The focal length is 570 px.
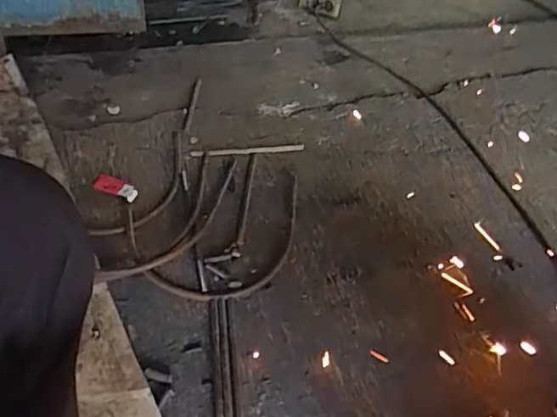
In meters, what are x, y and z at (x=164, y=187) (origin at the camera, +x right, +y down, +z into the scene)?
(-0.206, -0.037, 1.028)

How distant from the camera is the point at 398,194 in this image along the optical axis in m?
1.070

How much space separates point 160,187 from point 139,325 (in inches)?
11.10

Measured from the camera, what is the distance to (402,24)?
165.8 cm

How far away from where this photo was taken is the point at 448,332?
32.85 inches

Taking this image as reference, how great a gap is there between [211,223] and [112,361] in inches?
11.15

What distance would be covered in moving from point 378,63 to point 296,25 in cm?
26.5

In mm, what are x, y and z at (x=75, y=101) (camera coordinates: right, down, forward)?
(-454, -240, 1272)

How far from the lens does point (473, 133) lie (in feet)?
4.092

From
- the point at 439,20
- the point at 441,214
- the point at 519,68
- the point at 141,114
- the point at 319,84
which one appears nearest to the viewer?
the point at 441,214

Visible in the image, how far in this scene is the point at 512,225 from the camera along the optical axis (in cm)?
102.7

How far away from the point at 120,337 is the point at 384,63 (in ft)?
3.316

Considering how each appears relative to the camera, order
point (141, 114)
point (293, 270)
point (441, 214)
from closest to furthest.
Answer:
point (293, 270), point (441, 214), point (141, 114)

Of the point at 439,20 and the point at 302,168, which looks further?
the point at 439,20

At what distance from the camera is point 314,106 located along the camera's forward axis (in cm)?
126.2

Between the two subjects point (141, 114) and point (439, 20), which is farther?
point (439, 20)

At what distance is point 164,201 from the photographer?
100.2 centimetres

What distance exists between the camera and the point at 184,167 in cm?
107.0

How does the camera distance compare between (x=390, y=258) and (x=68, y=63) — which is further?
(x=68, y=63)

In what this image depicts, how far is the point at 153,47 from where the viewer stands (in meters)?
1.427

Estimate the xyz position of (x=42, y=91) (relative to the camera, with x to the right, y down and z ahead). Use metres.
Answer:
(-0.527, -0.263, 1.275)

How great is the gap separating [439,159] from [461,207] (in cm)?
14.1

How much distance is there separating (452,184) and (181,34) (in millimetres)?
805
